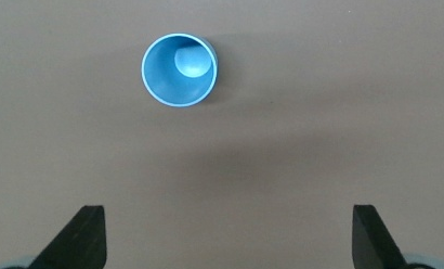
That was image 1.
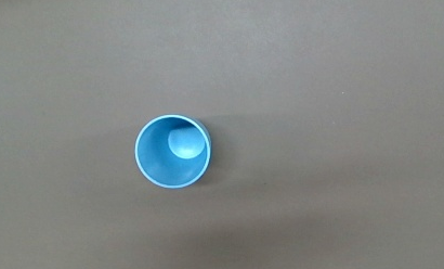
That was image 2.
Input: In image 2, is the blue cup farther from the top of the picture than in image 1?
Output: yes
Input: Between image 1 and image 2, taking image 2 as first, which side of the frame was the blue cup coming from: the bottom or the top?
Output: the bottom
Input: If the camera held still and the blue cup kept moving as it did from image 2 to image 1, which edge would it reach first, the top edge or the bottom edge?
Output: the top edge
